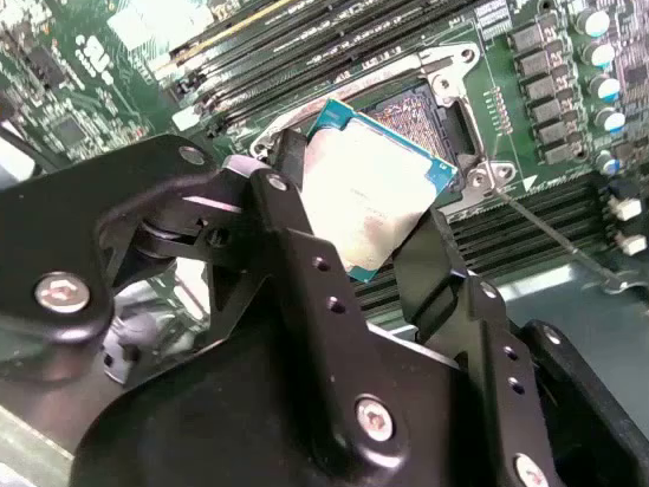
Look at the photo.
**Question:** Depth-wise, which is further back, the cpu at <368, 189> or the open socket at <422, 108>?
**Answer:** The open socket.

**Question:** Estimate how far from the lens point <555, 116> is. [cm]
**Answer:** 19.3 cm.

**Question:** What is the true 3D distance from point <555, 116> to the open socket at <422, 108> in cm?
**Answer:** 5.6 cm.

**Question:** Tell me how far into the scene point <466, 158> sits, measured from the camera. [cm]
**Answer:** 20.5 cm.

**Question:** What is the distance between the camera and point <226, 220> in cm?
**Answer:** 10.2 cm.

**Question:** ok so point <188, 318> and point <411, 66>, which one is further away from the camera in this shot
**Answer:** Point <188, 318>.

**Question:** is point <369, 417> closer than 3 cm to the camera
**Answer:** No.

